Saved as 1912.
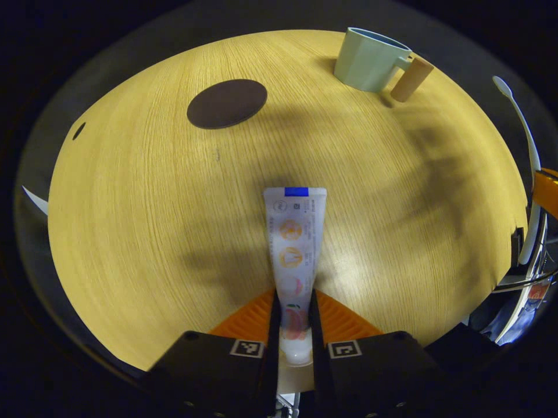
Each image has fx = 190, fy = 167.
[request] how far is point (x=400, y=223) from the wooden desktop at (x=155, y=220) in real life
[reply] 23.4 centimetres.
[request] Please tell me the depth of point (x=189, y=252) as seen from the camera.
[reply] 15.1 centimetres.
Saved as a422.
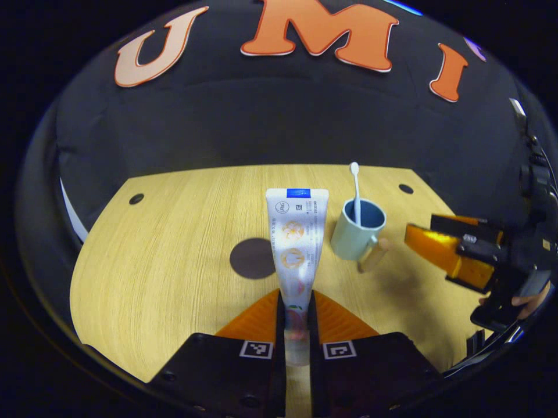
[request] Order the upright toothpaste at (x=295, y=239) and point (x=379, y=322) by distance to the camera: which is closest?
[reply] The upright toothpaste at (x=295, y=239).
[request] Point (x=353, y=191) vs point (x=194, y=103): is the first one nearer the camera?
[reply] No.
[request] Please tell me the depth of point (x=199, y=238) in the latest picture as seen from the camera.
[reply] 40.0 centimetres.
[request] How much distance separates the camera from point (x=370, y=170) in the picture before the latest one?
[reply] 15.0 centimetres.
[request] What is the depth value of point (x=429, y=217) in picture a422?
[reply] 45.3 centimetres.
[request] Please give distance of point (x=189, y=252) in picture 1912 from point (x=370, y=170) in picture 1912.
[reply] 18.4 centimetres.
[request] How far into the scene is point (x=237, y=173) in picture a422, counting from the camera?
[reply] 61.6 centimetres.
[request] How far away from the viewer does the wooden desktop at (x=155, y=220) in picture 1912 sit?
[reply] 15.7 centimetres.
